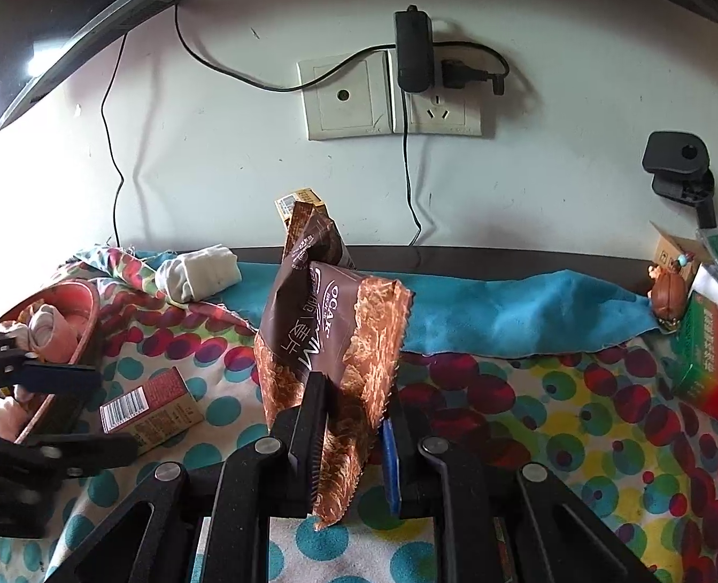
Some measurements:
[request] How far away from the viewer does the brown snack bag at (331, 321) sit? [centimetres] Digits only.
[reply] 11.8
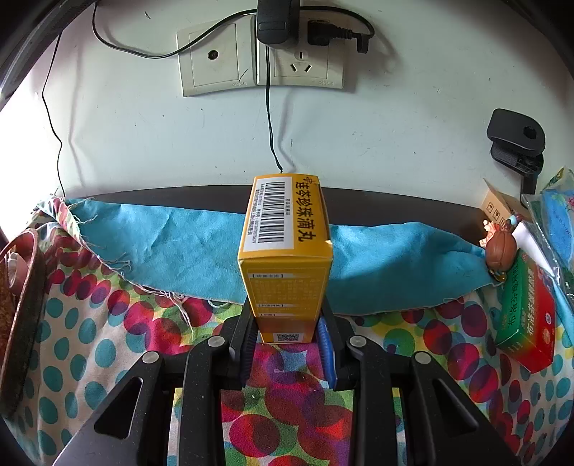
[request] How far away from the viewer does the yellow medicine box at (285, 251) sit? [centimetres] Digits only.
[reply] 6.7
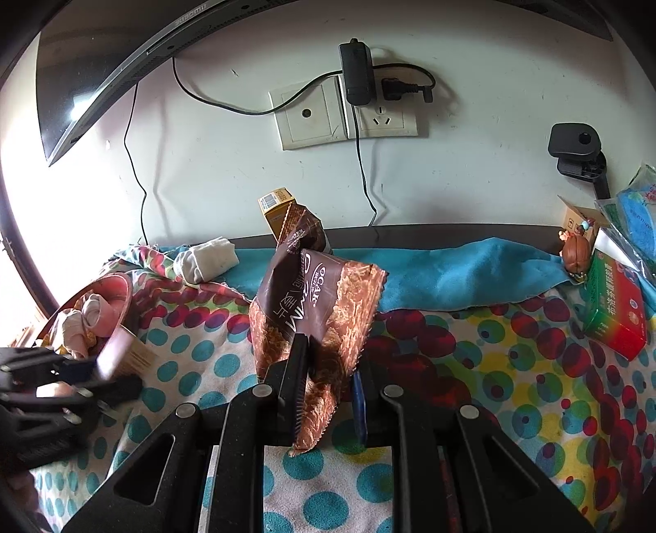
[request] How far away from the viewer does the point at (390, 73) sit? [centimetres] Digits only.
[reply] 18.9
